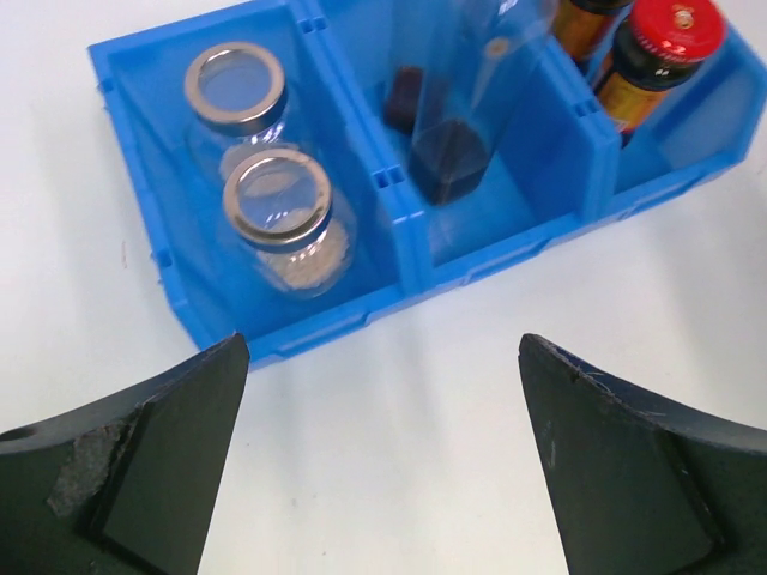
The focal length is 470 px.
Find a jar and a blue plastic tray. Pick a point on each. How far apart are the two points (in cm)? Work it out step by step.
Jar: at (296, 227), depth ≈ 29.1 cm
Blue plastic tray: at (560, 180), depth ≈ 36.5 cm
Offset across the image ≈ 19.7 cm
Depth offset = 36.5 - 29.1 = 7.4 cm
Total distance = √(offset across the image² + depth offset²) = √(19.7² + 7.4²) = 21.0 cm
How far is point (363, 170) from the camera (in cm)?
31.0
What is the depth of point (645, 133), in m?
0.45
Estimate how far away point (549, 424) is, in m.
0.12
